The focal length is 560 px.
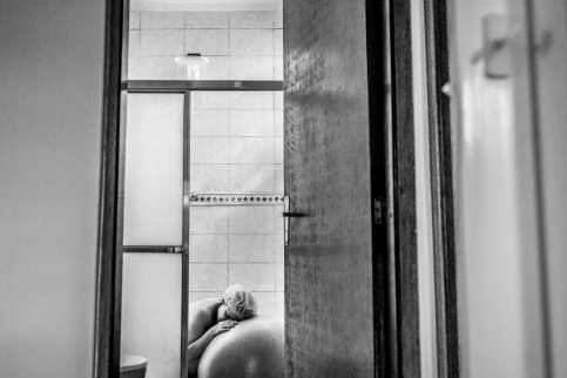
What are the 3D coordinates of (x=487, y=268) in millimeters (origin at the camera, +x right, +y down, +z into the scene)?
(104, 41, 290)

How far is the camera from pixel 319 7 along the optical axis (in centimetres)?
208

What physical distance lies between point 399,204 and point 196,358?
7.57 ft

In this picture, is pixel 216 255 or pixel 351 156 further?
pixel 216 255

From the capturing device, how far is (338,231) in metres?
1.83

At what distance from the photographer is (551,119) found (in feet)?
0.90

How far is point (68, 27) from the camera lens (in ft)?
5.43

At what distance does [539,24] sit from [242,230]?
12.4 feet

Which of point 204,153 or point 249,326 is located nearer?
point 249,326

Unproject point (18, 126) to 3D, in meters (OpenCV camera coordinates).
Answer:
(-0.78, -0.19, 1.61)

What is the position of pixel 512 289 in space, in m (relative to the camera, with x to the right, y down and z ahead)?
(0.11, 0.05, 0.28)

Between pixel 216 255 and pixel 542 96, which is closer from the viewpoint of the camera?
pixel 542 96

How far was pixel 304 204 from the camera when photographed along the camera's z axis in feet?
7.03

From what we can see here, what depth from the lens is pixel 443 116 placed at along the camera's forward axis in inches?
60.8

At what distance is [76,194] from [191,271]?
2449 millimetres

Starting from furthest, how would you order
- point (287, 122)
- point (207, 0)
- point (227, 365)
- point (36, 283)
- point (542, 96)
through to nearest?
1. point (207, 0)
2. point (227, 365)
3. point (287, 122)
4. point (36, 283)
5. point (542, 96)

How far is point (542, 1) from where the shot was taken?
0.90ft

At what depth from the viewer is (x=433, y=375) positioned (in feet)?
5.05

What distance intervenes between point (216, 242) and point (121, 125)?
238cm

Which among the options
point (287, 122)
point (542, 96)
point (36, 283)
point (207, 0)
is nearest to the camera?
point (542, 96)

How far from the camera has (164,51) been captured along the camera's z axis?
3.96 meters

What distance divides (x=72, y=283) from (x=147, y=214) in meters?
1.92

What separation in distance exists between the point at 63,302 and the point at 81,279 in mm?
80
